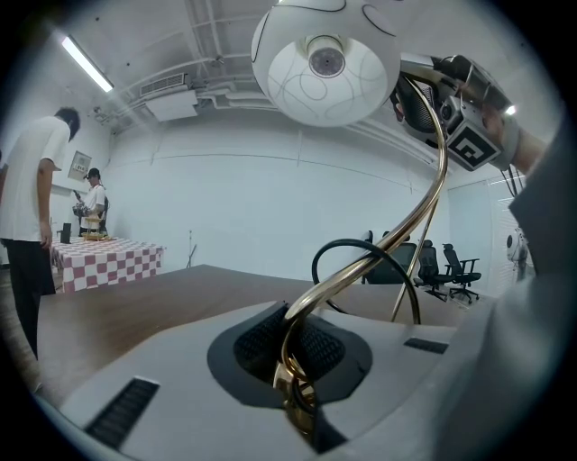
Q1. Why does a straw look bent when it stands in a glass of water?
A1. Light changes direction as it passes between water and air, which is called refraction.

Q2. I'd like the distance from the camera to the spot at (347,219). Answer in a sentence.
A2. The spot at (347,219) appears at a camera distance of 6.3 feet.

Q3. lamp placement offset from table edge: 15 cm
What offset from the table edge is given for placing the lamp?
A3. 15 cm

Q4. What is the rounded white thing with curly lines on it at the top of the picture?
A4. A lamp shade

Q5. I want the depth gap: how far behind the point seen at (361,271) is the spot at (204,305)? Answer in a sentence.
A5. Measured from the camera, the spot at (204,305) sits behind the point seen at (361,271) by 0.8 feet.

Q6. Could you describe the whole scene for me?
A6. This is a fisheye view of a bright room with white walls, where a shiny gold-coloured curved lamp stands close to the camera near a brown tabletop. On the left, two people in white tops are near a table with a checkered cloth, and dark office chairs sit on the right. Part of an arm and some equipment can be seen at the upper right.

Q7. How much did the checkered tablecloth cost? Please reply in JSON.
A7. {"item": "checkered tablecloth", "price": null, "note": "The price can't be told from the photo."}

